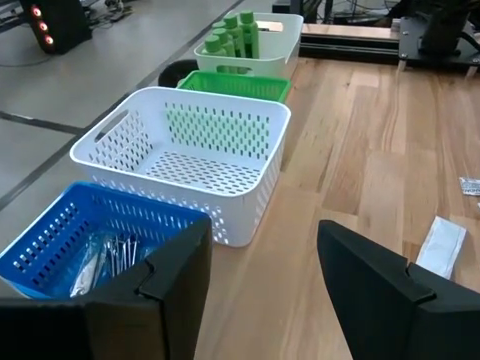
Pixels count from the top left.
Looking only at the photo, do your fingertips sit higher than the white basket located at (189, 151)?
no
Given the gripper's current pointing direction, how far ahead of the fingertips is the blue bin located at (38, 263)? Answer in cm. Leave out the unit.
15.1
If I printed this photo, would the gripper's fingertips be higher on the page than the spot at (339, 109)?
no
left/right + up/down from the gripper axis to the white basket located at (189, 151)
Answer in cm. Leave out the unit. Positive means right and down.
-7.7, 5.4
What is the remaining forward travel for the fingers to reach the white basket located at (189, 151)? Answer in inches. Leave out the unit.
12.8
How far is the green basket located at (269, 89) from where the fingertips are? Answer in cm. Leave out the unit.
38.1
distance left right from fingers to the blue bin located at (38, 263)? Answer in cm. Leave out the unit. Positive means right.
-19.2
